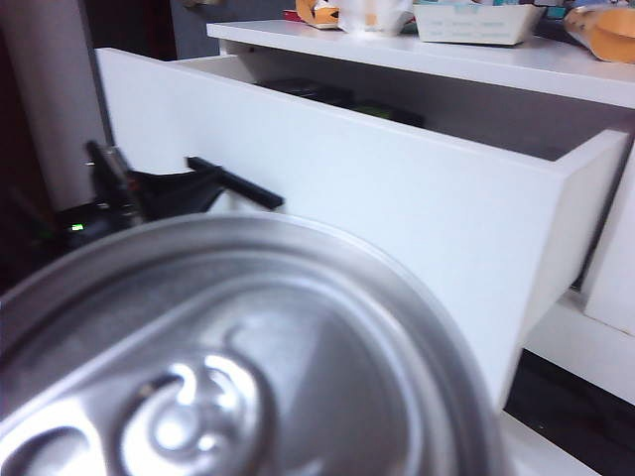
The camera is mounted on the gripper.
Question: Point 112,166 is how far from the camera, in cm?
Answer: 35.9 cm

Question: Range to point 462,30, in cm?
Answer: 51.2 cm

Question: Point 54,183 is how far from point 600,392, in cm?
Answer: 232.4 cm

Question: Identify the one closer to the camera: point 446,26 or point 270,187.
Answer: point 270,187

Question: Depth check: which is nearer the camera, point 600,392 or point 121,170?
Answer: point 121,170

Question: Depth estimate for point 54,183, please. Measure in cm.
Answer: 213.9 cm

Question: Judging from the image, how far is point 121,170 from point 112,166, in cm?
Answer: 0.8 cm

